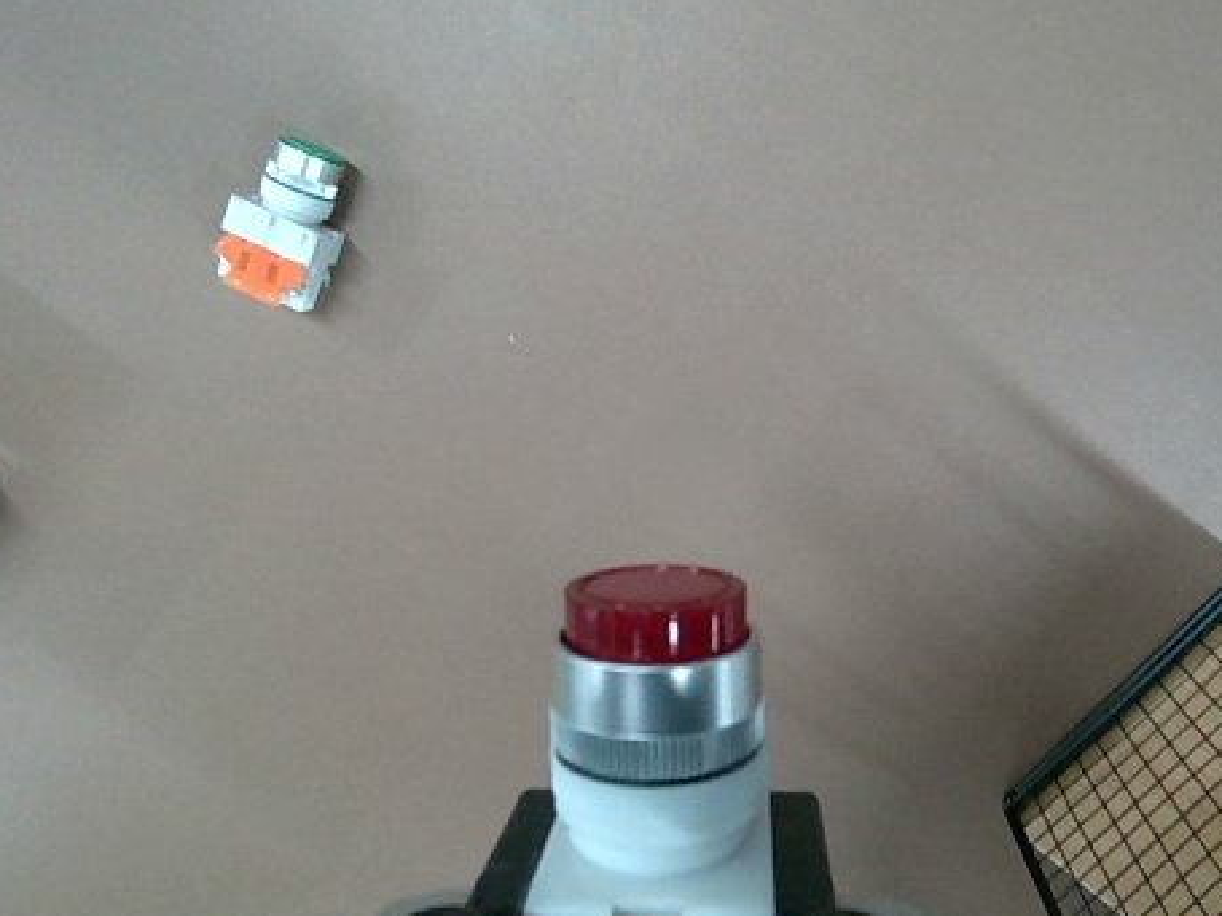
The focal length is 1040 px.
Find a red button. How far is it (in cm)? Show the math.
Location: (653, 616)
Opposite edges: (568, 615), (745, 615)
Apparent span = 745 - 568 = 177 px
Physical span: about 2.3 cm
Distance from the camera = focal length * physical span / apparent span = 1040 * 2.3 / 177 = 13.5 cm
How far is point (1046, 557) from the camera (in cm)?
46.0
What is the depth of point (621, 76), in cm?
41.3
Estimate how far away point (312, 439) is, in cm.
45.5
